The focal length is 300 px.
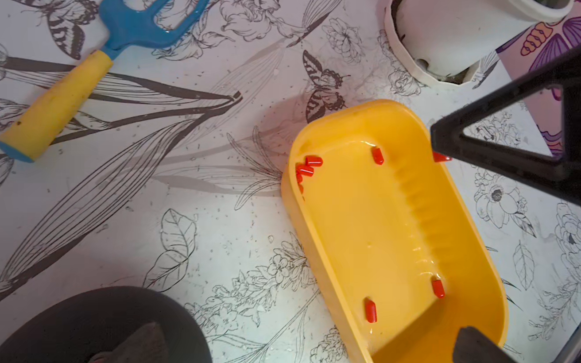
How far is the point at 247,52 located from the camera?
13.12 inches

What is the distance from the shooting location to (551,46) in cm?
47.1

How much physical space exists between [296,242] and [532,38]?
54.7 centimetres

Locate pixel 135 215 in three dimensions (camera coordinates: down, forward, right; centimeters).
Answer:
(2.6, 26.0, -12.8)

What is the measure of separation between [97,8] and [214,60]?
4.43 inches

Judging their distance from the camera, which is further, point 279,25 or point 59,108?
point 279,25

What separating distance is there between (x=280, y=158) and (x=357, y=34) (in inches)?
8.26

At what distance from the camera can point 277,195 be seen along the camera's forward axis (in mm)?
303

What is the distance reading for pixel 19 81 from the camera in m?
0.258

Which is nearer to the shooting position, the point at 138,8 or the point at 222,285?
the point at 222,285

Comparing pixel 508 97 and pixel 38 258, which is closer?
pixel 508 97

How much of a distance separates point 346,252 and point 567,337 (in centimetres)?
34.7

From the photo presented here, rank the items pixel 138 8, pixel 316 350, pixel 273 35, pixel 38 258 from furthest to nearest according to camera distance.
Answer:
1. pixel 273 35
2. pixel 138 8
3. pixel 316 350
4. pixel 38 258

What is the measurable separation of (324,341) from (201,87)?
0.858ft

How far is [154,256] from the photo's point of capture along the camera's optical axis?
0.256m

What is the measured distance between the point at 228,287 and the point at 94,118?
0.588 ft

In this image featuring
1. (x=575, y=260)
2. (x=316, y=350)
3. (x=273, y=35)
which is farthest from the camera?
(x=575, y=260)

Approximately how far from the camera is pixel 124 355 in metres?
0.082

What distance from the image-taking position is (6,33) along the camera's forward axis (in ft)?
0.866

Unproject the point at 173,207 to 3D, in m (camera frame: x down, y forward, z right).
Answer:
(0.021, 0.270, -0.102)

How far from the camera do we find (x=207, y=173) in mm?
286

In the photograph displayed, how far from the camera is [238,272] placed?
273 millimetres

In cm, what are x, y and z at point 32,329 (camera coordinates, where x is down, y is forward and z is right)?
(6.8, 15.6, -12.5)
